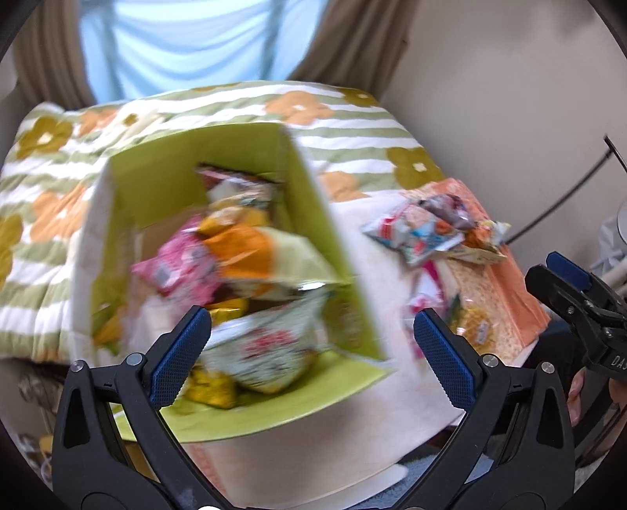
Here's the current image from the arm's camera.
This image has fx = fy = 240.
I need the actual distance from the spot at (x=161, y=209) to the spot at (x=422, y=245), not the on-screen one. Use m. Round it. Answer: 0.37 meters
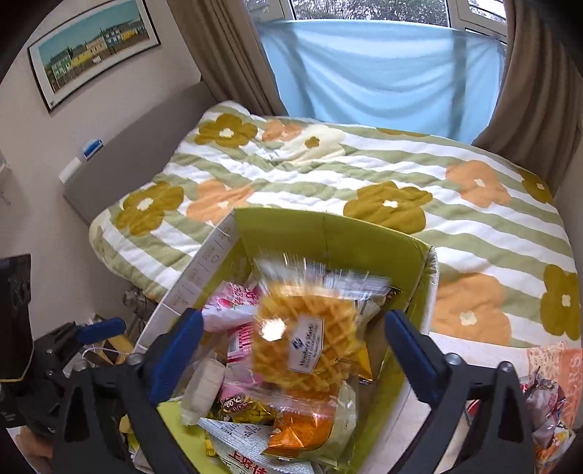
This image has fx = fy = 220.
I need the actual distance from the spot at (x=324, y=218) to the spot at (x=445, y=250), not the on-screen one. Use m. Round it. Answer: 0.43 meters
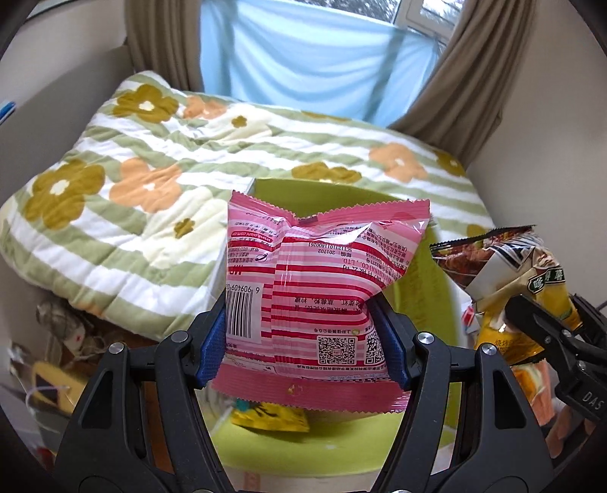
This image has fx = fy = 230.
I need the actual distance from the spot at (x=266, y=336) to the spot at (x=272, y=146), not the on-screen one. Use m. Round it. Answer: 0.84 meters
